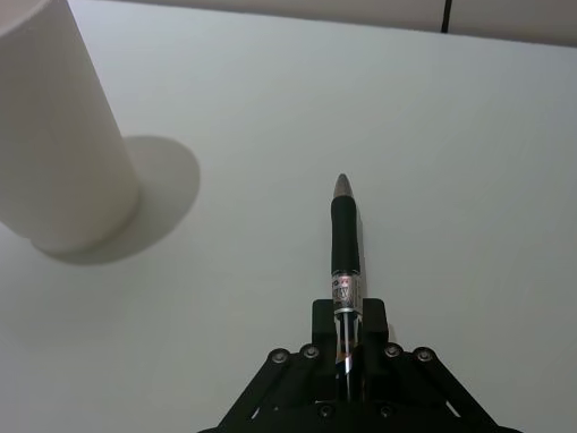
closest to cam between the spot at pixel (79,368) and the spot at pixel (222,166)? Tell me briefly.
The nearer one is the spot at pixel (79,368).
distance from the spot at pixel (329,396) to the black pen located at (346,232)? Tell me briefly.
Just about 74 mm.
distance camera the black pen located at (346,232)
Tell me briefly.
195 mm from the camera.
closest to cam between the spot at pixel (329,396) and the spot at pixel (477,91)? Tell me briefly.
The closer one is the spot at pixel (329,396).
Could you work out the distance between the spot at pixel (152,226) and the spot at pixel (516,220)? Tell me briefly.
Around 186 mm.
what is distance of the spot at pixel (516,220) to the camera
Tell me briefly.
About 213 mm.
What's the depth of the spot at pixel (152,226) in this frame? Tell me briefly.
That's 239 mm.
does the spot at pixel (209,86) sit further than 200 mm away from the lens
yep
